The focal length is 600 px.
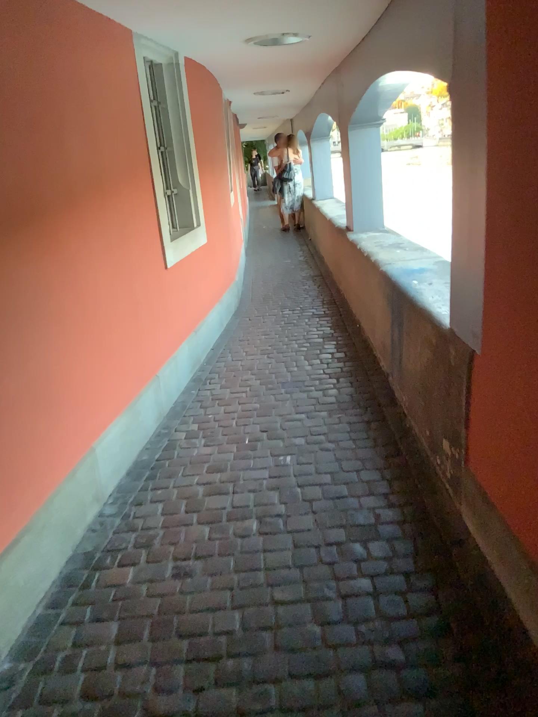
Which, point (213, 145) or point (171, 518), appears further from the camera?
point (213, 145)

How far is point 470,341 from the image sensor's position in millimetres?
2045

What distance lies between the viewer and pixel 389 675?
1.56 metres

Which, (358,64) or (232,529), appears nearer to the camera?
(232,529)

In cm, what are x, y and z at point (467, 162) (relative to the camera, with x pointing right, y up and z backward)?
(62, 59, -185)

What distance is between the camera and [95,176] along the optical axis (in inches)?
101

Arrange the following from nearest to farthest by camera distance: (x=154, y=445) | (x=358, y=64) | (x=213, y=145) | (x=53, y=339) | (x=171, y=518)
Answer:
(x=53, y=339) < (x=171, y=518) < (x=154, y=445) < (x=358, y=64) < (x=213, y=145)

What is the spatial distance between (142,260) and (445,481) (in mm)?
1855

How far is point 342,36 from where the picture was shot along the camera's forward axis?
3609 millimetres

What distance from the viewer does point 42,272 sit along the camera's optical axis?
2.10 m

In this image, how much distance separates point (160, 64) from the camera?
139 inches

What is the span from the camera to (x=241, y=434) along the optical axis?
9.88 feet

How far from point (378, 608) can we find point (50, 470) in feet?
3.87

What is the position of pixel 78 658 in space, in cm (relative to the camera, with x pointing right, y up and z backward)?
(-55, -89, -173)

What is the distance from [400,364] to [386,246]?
1.37 metres

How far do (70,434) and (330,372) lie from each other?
1.84m

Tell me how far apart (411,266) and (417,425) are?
3.19ft

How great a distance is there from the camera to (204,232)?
4379mm

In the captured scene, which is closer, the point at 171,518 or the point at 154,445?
the point at 171,518

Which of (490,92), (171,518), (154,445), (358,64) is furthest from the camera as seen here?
(358,64)

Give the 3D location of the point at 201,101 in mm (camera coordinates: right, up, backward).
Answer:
(-489, 1852, -4414)

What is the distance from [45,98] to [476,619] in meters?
2.26

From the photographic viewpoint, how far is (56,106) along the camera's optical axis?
2.26m
